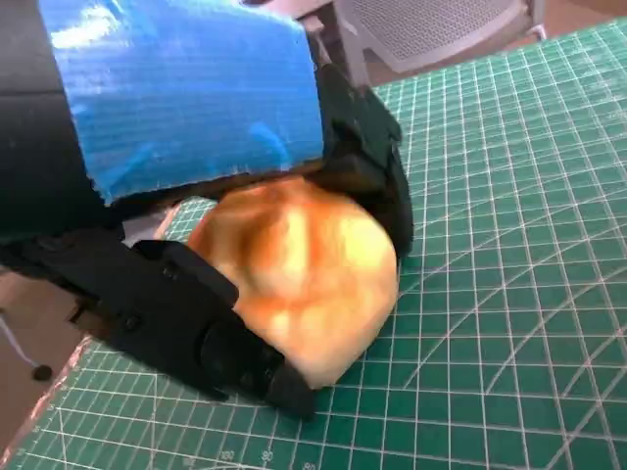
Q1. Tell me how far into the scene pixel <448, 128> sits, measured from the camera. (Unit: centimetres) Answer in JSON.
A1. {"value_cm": 21}

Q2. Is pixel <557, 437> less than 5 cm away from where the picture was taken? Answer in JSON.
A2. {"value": false}

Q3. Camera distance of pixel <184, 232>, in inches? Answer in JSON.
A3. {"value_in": 10}

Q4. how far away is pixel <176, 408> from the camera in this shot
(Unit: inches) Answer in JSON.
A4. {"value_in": 6}

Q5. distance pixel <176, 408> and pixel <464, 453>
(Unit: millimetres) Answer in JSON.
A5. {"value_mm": 108}

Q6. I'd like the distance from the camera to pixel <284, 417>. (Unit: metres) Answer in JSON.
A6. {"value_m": 0.13}

